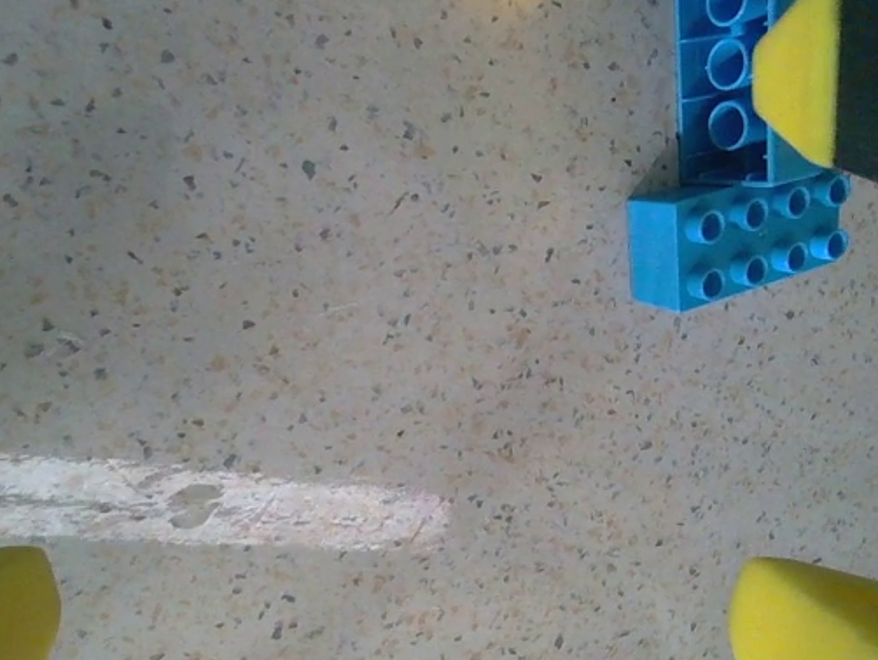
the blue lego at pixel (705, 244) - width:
2.9 cm
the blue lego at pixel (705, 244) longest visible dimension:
6.3 cm
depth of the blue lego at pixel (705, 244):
18.7 cm
